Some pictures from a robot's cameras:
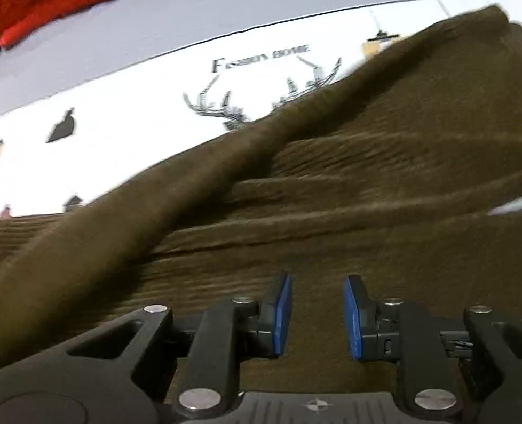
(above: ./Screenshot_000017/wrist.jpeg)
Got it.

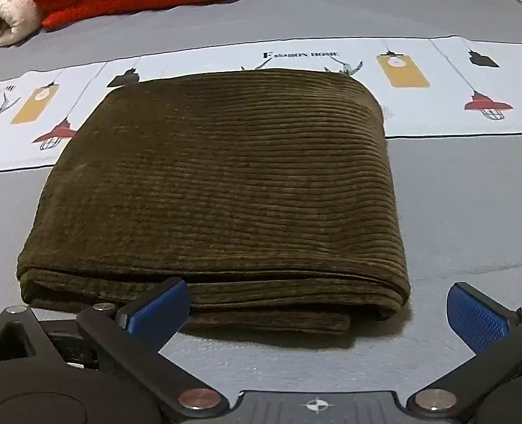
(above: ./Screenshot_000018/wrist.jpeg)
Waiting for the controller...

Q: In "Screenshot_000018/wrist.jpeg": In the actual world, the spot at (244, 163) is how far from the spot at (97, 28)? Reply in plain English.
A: Roughly 0.791 m in a straight line.
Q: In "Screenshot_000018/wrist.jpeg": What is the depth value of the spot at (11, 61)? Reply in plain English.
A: That's 0.809 m.
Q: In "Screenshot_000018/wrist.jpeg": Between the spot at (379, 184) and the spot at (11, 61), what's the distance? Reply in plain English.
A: I'd say 0.952 m.
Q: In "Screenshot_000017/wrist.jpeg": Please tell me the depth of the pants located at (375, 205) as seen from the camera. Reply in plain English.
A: Somewhere near 0.305 m.
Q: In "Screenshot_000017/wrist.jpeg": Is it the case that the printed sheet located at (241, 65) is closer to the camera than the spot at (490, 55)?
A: No
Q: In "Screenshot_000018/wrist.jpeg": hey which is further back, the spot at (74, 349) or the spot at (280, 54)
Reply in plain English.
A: The spot at (280, 54).
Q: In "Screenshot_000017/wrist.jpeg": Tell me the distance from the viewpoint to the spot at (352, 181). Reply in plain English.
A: The spot at (352, 181) sits about 0.328 m away.
